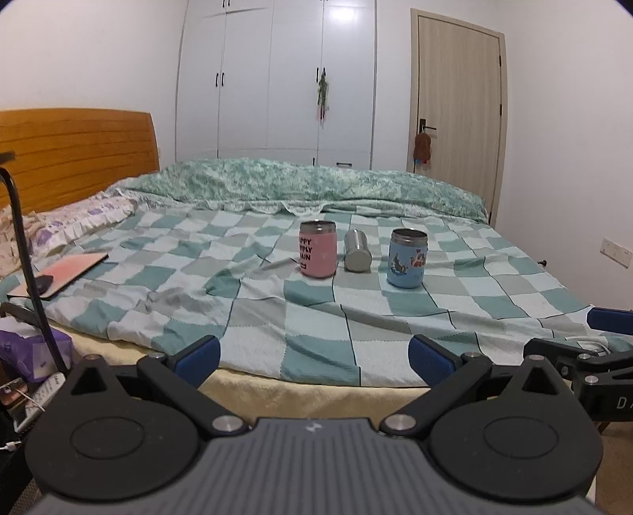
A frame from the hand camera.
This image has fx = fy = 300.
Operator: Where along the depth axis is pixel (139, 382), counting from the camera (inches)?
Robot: 3.2 inches
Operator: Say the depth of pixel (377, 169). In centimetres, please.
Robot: 228.6 centimetres
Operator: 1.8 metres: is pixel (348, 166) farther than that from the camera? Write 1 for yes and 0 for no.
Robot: 1
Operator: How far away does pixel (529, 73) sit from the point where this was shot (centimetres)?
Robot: 153.3 centimetres
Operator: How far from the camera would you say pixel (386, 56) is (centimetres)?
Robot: 191.0 centimetres
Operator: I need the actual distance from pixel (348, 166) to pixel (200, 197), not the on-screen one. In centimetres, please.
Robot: 139.9 centimetres
